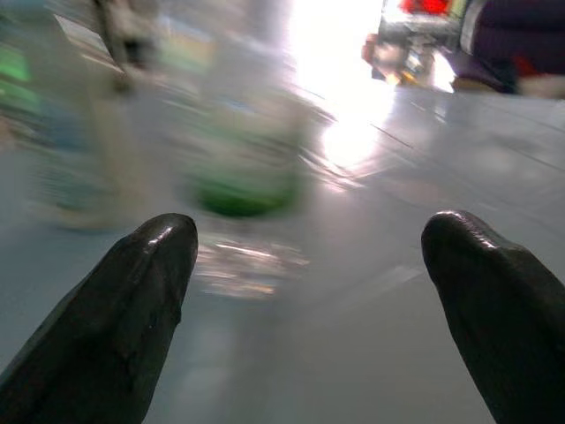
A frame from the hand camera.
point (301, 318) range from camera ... 17.5 cm
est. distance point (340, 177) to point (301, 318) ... 16.5 cm
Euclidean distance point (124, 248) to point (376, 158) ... 30.9 cm
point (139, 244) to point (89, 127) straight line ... 14.5 cm
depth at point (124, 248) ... 7.3 cm
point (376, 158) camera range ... 35.0 cm
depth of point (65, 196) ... 20.9 cm
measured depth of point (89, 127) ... 18.9 cm
